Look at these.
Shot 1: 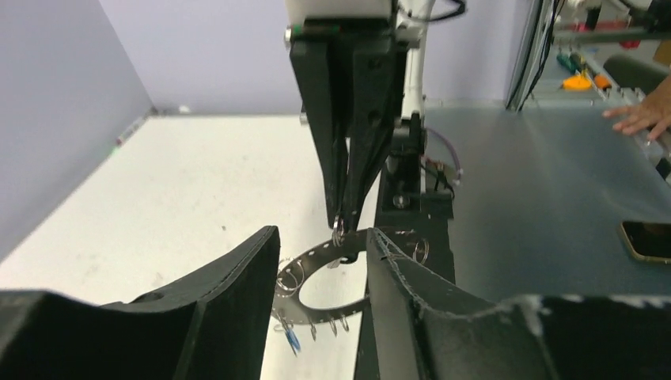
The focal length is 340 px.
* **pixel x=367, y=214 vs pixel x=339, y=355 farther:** pixel x=367, y=214
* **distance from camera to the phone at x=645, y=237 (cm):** 51.6
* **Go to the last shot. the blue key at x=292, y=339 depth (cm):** 47.5
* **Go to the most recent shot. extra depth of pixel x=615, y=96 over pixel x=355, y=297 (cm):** 29.8
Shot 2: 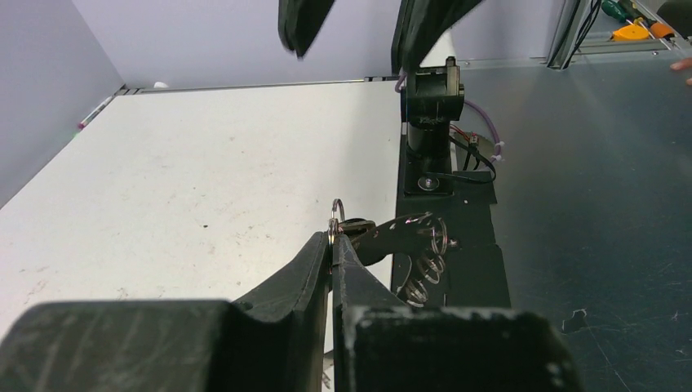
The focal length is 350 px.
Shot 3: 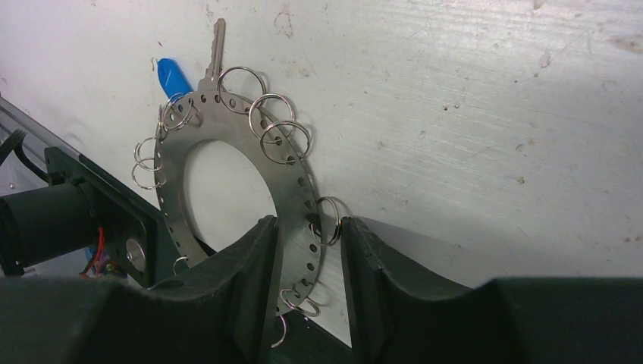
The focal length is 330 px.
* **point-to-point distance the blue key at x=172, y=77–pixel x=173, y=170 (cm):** 6.1
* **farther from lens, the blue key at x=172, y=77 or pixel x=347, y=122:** blue key at x=172, y=77
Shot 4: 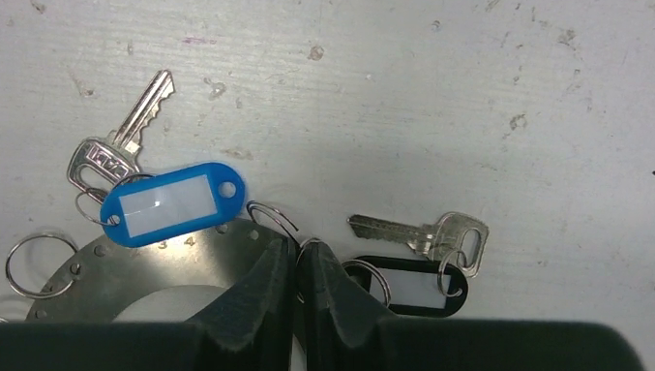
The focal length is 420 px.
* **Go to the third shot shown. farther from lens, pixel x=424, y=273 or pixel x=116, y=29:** pixel x=116, y=29
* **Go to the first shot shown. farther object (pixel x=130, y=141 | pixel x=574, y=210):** pixel x=130, y=141
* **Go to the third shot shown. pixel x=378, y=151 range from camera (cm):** 13.6
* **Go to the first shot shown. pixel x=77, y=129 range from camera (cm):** 83.3
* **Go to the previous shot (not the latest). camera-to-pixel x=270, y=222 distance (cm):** 12.9
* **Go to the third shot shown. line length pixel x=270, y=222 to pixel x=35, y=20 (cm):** 35.5
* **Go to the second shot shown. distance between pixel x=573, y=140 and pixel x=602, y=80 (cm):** 19.9
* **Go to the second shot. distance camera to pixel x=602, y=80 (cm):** 64.3
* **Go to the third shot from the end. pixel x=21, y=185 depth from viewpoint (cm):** 68.1
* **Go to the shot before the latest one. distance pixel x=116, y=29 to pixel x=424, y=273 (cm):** 26.2
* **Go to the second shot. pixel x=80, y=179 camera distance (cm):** 65.5
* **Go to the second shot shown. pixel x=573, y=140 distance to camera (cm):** 54.7
